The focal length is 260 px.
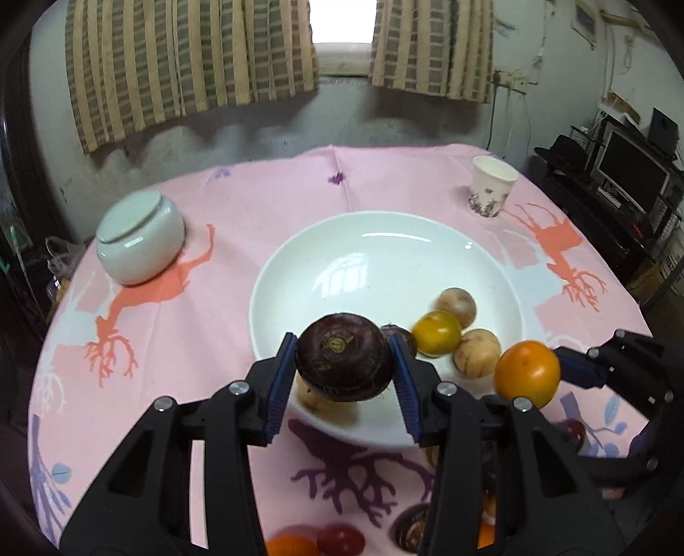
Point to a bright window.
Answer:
(342, 21)

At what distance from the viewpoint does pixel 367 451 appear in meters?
0.16

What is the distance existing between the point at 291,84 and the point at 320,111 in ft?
0.62

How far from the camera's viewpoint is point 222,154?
0.82 meters

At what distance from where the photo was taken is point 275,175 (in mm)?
426

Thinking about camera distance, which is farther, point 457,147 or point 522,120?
point 522,120

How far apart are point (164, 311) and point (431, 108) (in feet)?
3.42

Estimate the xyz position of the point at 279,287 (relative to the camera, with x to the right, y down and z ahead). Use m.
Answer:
(-0.060, 0.016, 0.250)

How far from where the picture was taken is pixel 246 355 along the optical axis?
0.703 feet

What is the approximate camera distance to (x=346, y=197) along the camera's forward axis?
0.37 m

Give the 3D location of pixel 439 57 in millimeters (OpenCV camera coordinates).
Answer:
(295, -646, 556)

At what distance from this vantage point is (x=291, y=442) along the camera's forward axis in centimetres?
16.4

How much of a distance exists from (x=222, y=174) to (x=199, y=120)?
50.6 cm

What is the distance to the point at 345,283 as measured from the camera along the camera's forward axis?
10.63 inches

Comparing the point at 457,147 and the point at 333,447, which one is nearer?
the point at 333,447

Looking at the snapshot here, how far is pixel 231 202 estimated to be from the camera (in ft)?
1.22

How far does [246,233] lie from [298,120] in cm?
67.7

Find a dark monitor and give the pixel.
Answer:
(632, 170)

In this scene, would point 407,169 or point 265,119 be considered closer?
point 407,169
